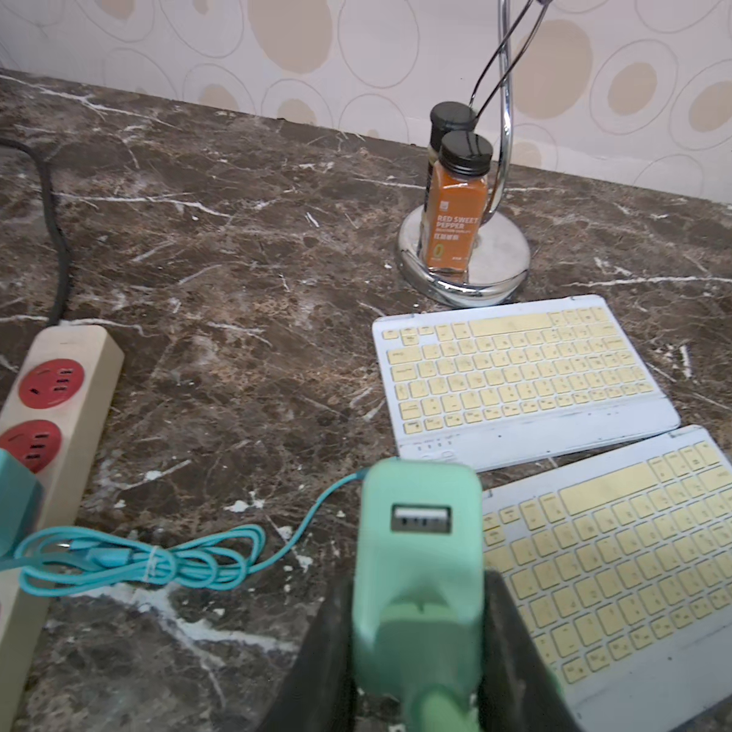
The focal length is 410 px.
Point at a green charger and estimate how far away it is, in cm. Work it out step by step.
Pixel: (421, 529)
Edge pixels: (353, 593), (483, 597)
Span in pixels = √((483 - 353)² + (597 - 593)²) = 130 px
Physical span ≈ 2.4 cm
Depth = focal length × physical span / span in pixels = 410 × 2.4 / 130 = 7.6 cm
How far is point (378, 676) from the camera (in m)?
0.068
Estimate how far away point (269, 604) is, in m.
0.244
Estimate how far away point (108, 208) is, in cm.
42.0
